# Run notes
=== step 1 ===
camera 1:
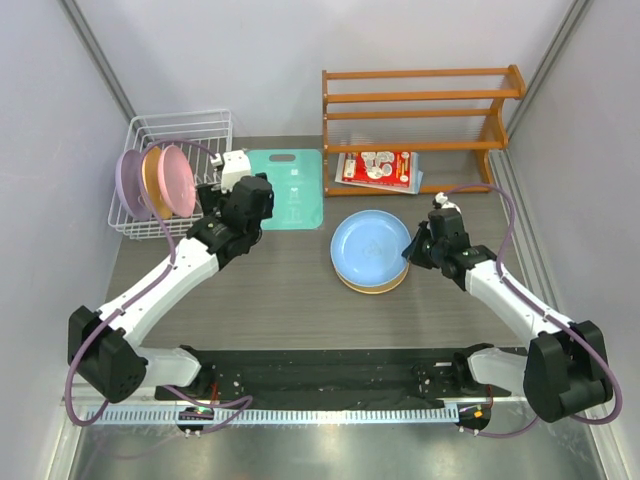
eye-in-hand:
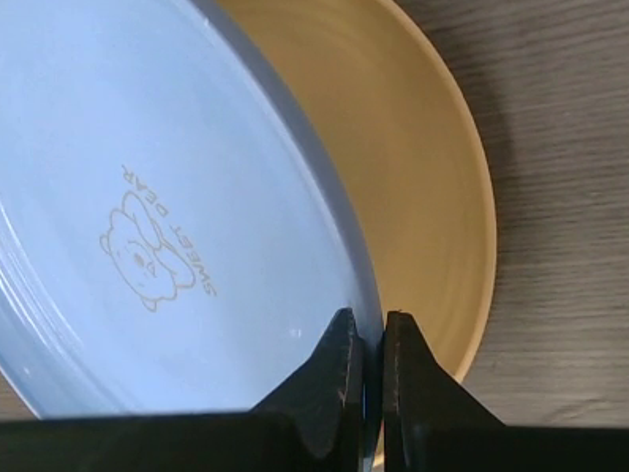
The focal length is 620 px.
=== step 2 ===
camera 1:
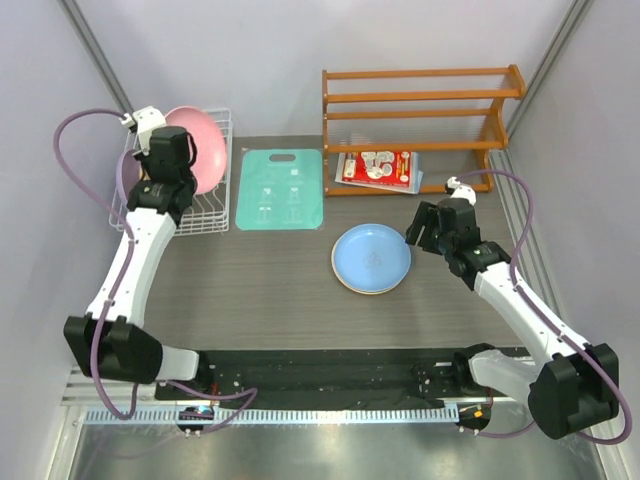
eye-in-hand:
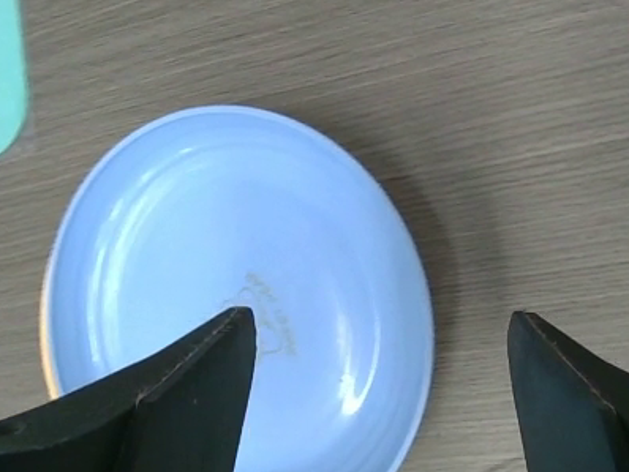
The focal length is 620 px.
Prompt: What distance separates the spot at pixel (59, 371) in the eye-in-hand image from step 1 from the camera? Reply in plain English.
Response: It's 9.4 inches away.

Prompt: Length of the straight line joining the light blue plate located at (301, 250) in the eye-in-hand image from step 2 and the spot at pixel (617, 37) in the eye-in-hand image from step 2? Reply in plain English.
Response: Approximately 6.4 inches.

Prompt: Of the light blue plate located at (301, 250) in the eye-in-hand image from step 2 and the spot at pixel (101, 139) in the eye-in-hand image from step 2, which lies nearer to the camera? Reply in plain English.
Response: The light blue plate located at (301, 250) in the eye-in-hand image from step 2 is in front.

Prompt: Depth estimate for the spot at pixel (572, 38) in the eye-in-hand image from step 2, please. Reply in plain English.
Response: 9.9 inches from the camera.

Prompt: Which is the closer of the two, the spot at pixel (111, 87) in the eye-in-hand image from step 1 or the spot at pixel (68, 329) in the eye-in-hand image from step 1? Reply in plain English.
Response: The spot at pixel (111, 87) in the eye-in-hand image from step 1, I think.

